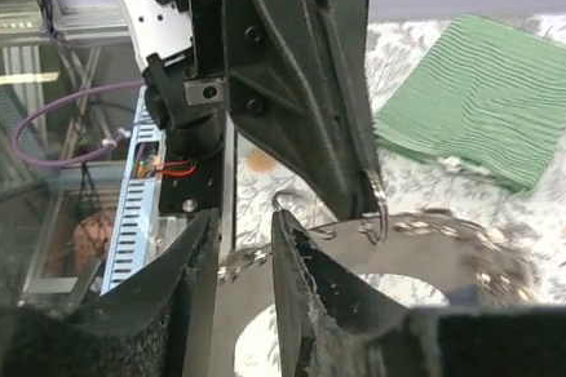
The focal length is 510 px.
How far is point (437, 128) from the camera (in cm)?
59.3
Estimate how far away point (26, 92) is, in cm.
70.7
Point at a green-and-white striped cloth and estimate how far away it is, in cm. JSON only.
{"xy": [486, 103], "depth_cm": 61.6}
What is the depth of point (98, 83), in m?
0.715
